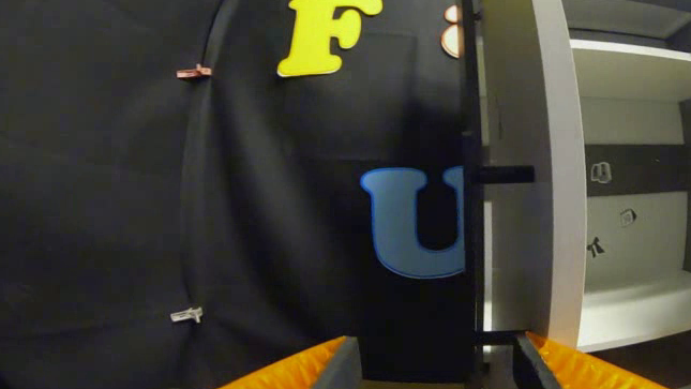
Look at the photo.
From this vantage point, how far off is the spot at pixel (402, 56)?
84.8 cm
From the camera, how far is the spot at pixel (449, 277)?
85.1 cm
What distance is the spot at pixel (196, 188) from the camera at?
84.0 cm
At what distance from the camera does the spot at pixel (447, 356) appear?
84.8 cm
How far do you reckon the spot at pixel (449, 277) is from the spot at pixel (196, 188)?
71.0 cm
